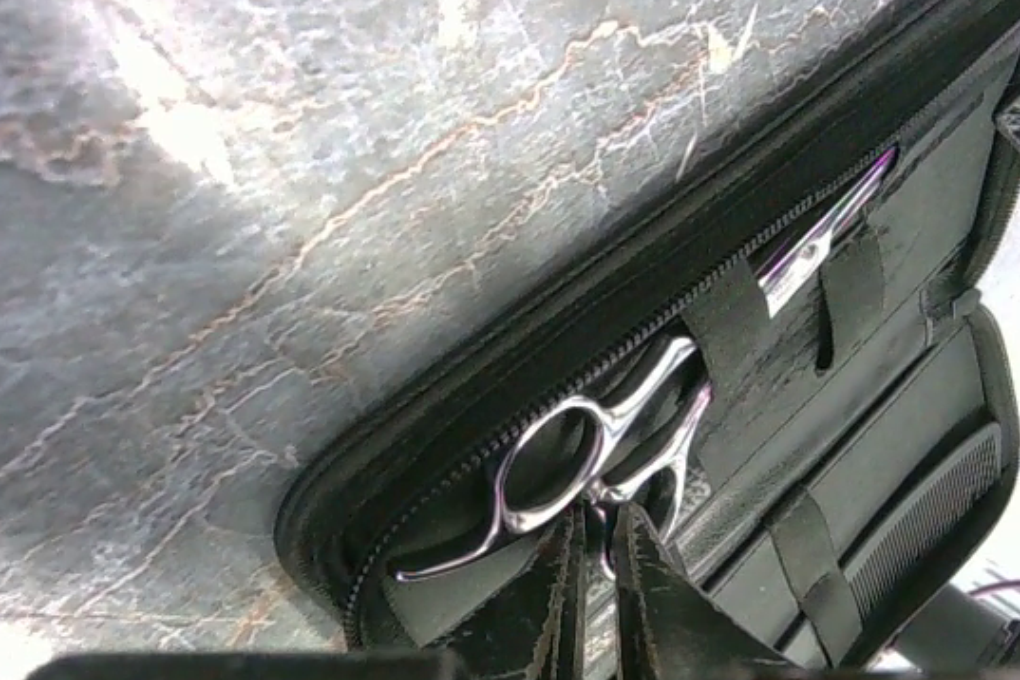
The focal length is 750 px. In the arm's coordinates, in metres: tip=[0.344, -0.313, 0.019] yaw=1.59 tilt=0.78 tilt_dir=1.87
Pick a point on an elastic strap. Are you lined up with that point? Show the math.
Elastic strap: pixel (730, 318)
Where the gripper would land if it went straight down: (600, 519)
Offset right in the picture: about 0.029 m
Offset up in the picture: about 0.036 m
Picture right, in the arm's axes = (cos(yaw), sin(yaw)) = (cos(1.59), sin(1.59)) = (-0.019, 1.000)
Picture up, in the arm's axes = (-sin(yaw), cos(yaw)) = (-1.000, -0.019)
Move = offset right * picture right + offset up * picture up = 0.029 * (-0.019, 1.000) + 0.036 * (-1.000, -0.019) = (-0.037, 0.028) m
New position = tip + move = (0.344, -0.313) + (-0.037, 0.028) = (0.307, -0.285) m
Length of the move = sqrt((-0.037)^2 + 0.028^2) = 0.046 m
Lined up (within 0.02 m)? 0.046 >= 0.02, so no
